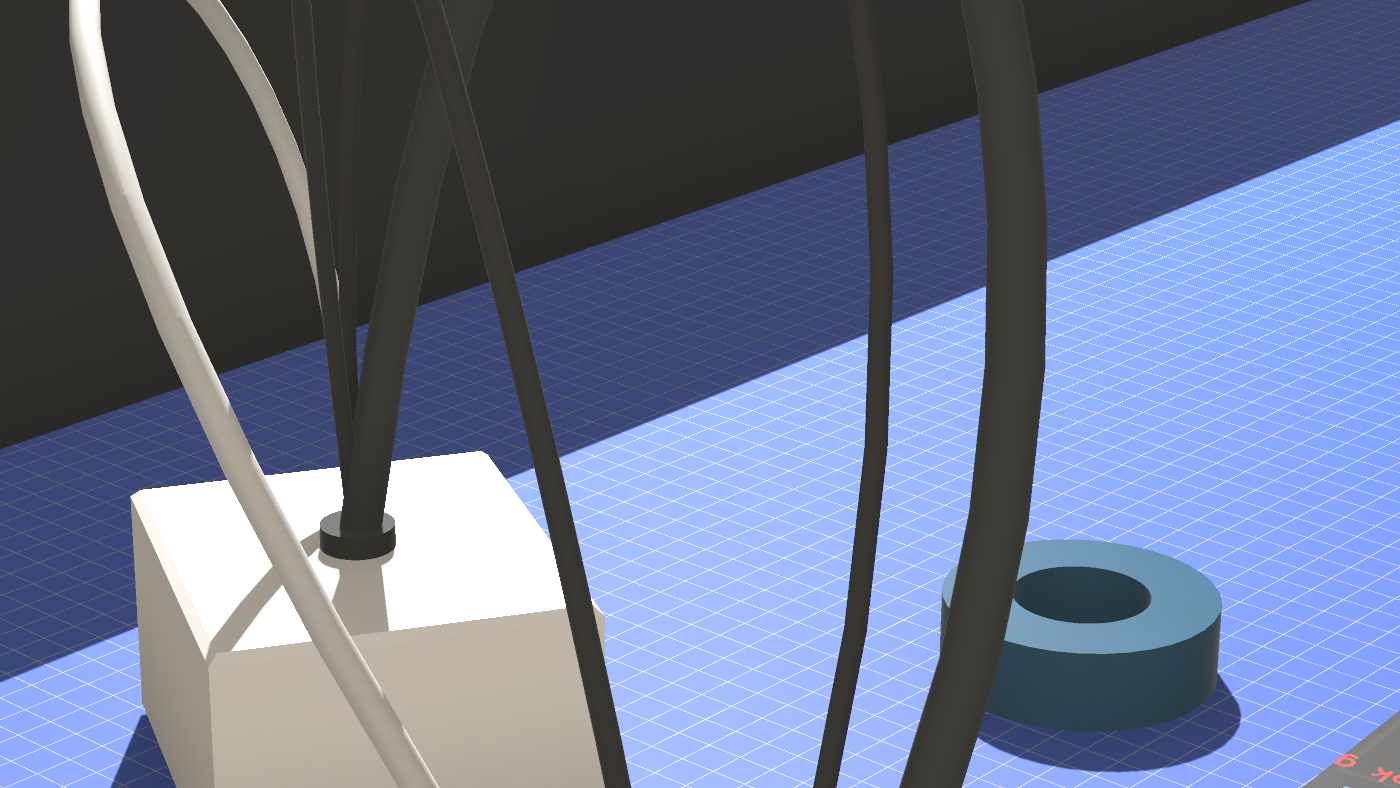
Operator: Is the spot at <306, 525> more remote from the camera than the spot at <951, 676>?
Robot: Yep
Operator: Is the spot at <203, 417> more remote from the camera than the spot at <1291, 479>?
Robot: Nope
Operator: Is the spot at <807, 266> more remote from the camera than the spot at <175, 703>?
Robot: Yep
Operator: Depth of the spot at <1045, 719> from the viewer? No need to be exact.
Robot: 77 centimeters
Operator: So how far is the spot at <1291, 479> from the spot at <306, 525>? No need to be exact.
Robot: 29 centimeters
